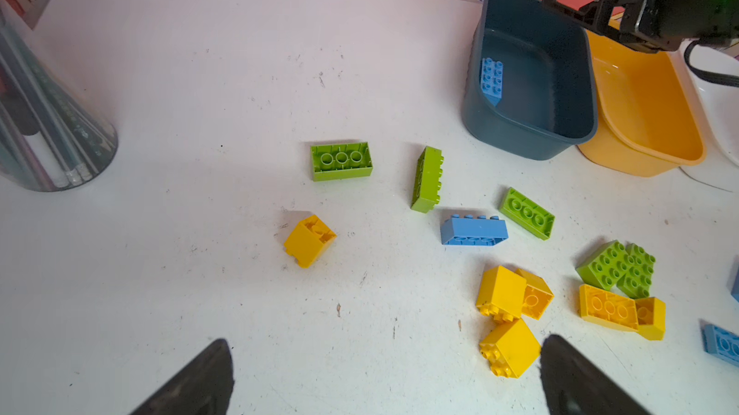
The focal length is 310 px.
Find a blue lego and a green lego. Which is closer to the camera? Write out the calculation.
Blue lego: at (470, 230), depth ≈ 32.3 cm
Green lego: at (528, 215), depth ≈ 37.7 cm
Depths: 32.3 < 37.7
Answer: blue lego
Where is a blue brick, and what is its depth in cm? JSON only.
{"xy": [734, 349], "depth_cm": 36.4}
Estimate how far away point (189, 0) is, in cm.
40.0
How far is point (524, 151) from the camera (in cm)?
40.2
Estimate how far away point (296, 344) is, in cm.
27.2
